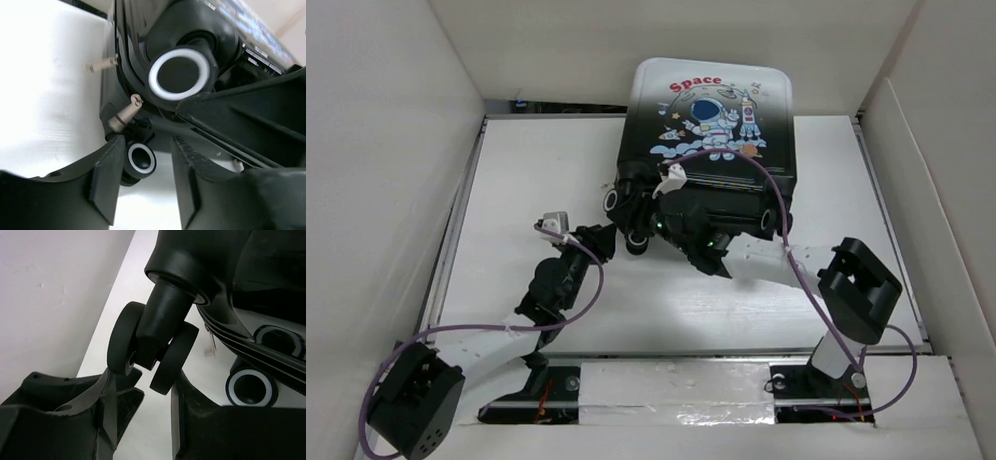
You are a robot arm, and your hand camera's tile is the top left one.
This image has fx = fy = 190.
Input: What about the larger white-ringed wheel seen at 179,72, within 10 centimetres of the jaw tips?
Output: Yes
